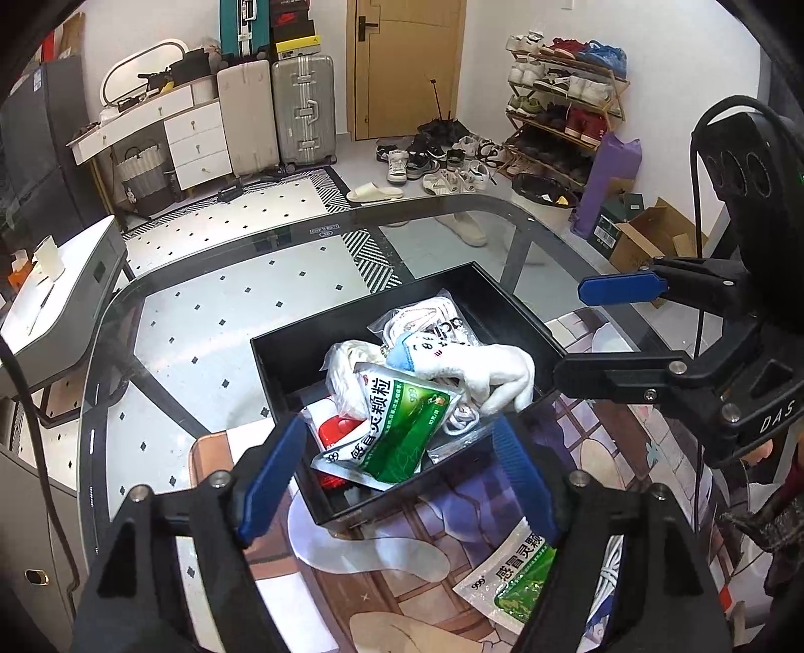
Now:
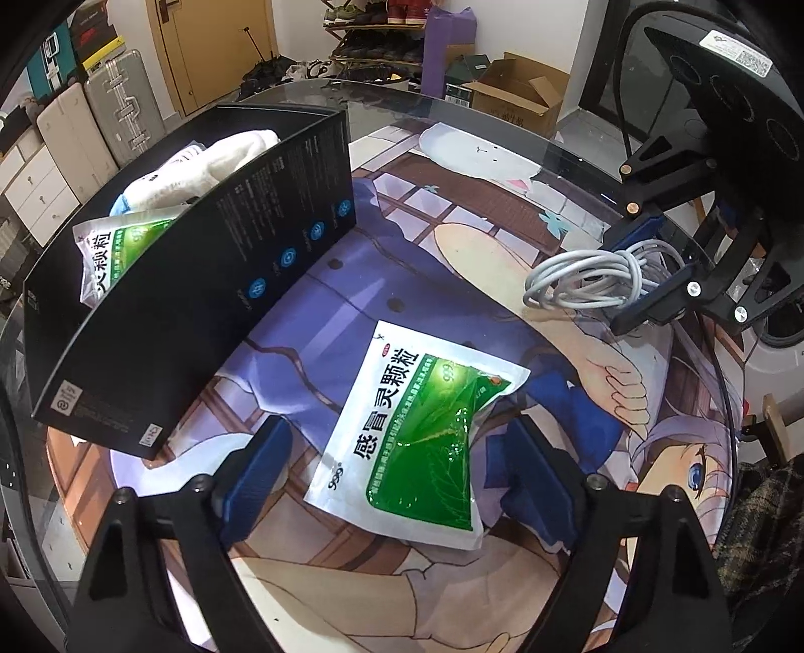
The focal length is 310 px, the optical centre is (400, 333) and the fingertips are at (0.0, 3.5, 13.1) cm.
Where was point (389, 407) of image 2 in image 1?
[525, 557]
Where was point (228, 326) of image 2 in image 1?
[437, 475]
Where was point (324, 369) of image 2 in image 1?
[492, 522]
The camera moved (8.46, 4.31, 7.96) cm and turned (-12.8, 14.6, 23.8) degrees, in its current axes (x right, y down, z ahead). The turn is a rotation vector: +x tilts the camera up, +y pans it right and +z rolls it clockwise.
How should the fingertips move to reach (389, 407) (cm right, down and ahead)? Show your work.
In image 1: (525, 557)
Lens distortion: too large to triangulate
Depth ≈ 11.3 cm
Right of the camera = (x − centre x) × depth / focal length = (389 − 400) × 11.3 / 310 = -0.4 cm
Down from the camera = (y − centre y) × depth / focal length = (407 − 333) × 11.3 / 310 = 2.7 cm
Offset = (right, down, depth) − fingertips = (-0.4, 2.7, 11.3) − (0.0, 3.5, 13.1) = (-0.4, -0.8, -1.8) cm
Between the fingers? maybe
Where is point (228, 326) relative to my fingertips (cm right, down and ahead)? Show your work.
In image 1: (437, 475)
Lens distortion: too large to triangulate
Depth ≈ 12.3 cm
Right of the camera ≈ -7.7 cm
Down from the camera ≈ -0.3 cm
Offset = (right, down, depth) − fingertips = (-7.7, -0.3, 12.3) − (0.0, 3.5, 13.1) = (-7.7, -3.8, -0.8) cm
Between the fingers? no
